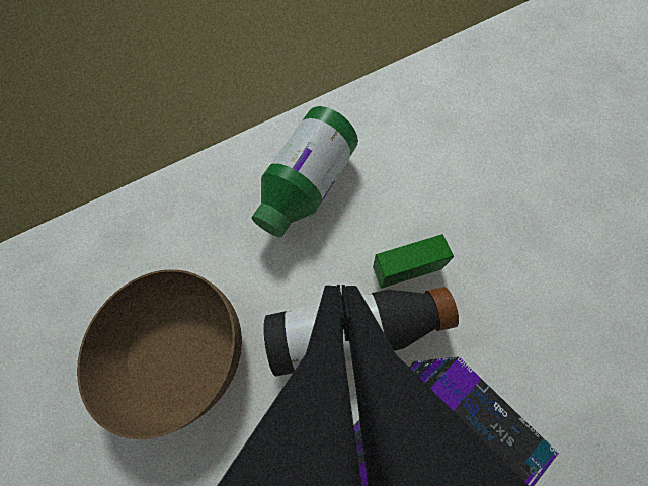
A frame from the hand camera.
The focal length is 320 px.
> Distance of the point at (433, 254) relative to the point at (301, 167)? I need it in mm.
122
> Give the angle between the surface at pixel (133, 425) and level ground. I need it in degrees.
81
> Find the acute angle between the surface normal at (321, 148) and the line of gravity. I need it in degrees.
27
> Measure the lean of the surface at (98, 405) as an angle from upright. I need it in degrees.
3
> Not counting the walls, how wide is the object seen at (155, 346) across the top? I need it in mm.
109
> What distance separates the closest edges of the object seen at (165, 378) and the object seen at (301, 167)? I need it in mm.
61
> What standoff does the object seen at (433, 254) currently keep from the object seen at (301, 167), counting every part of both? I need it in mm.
64
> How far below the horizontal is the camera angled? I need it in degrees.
68
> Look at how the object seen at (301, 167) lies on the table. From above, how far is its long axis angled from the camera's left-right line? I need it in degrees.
60
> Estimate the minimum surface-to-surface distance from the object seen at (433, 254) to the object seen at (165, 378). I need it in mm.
113
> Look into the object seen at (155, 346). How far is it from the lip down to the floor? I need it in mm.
37
